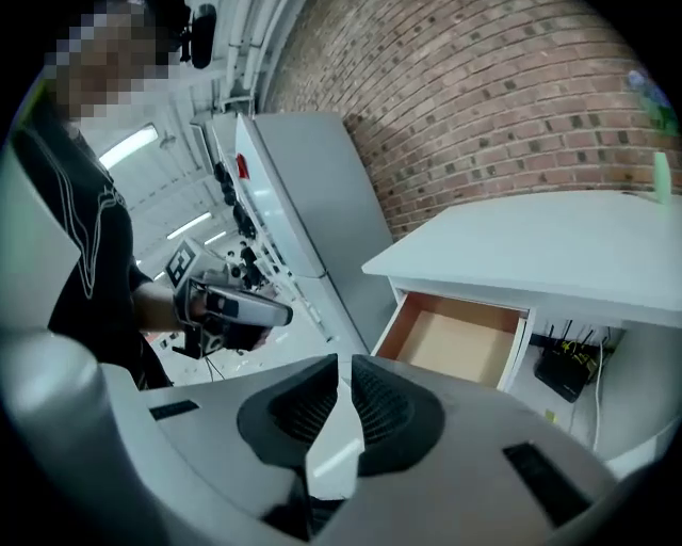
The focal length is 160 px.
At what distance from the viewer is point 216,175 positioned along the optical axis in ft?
3.497

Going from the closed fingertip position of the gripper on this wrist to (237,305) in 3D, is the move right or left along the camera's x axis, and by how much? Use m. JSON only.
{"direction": "left", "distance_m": 0.113}

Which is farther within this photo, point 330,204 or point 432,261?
point 330,204

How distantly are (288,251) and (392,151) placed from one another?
0.825m

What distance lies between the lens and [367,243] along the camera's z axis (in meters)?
0.916

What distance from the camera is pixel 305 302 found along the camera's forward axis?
1.204m

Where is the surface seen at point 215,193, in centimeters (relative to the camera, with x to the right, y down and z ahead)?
(-303.4, -188.6, 300.2)

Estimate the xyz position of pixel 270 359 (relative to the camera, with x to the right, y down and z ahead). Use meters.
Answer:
(-0.760, 0.906, 1.467)

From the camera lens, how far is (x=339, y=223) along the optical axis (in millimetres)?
808

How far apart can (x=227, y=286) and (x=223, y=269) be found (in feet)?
0.085

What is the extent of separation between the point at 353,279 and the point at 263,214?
2.294ft

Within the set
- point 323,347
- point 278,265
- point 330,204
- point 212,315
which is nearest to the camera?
point 212,315

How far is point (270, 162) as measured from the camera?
0.596 meters

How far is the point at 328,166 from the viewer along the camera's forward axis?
0.754 meters

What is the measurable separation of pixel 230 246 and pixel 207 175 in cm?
292.3

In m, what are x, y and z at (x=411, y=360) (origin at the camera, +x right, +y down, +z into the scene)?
(0.200, 0.258, 0.414)

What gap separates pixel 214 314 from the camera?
0.524 feet

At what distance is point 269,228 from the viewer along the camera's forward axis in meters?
1.006

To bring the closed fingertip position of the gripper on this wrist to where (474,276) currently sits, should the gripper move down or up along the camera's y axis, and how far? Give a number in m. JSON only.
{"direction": "up", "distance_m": 0.047}

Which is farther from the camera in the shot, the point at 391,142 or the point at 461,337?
the point at 391,142

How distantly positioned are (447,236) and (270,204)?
0.791 m

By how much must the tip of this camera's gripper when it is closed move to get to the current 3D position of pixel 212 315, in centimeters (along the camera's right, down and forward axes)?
(-15.3, -0.1, 5.5)

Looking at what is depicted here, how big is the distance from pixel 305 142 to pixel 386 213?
0.657 m

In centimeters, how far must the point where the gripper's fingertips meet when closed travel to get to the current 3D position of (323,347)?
147.6

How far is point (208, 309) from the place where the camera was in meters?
0.159

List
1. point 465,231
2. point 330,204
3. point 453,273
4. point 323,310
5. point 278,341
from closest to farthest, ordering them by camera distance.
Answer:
1. point 453,273
2. point 465,231
3. point 330,204
4. point 323,310
5. point 278,341
